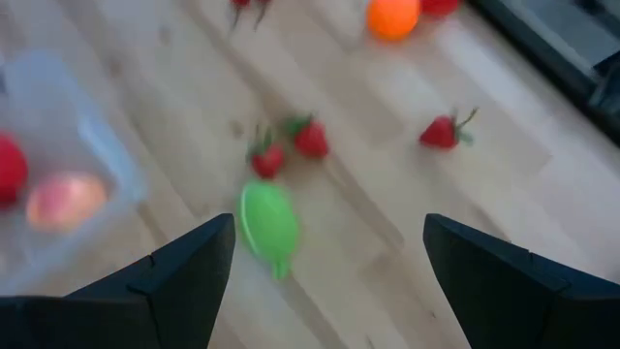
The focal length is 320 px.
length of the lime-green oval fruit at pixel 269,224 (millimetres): 85
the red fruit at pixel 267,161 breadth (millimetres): 31
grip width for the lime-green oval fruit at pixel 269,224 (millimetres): 47
